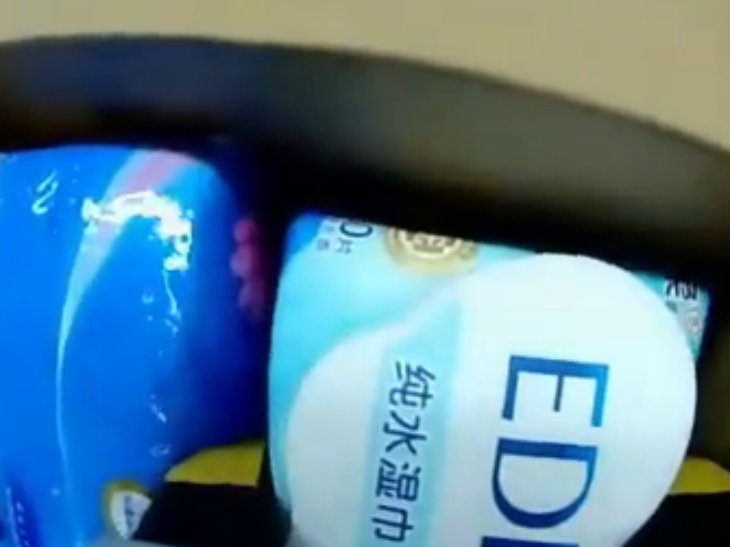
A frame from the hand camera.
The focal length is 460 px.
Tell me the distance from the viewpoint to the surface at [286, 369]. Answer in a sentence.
The surface at [286, 369] sits about 3.3 inches away.

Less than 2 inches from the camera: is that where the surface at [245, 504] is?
no

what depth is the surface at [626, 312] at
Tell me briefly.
About 2.7 inches from the camera.

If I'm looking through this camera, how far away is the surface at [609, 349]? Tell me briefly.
2.7 inches from the camera.

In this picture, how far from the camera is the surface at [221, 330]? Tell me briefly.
Somewhere near 3.8 inches.

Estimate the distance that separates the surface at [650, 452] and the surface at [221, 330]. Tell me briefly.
3.5 inches or so.

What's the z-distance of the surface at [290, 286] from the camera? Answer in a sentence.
Its depth is about 3.5 inches.

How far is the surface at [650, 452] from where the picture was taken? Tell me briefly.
2.6 inches, roughly.

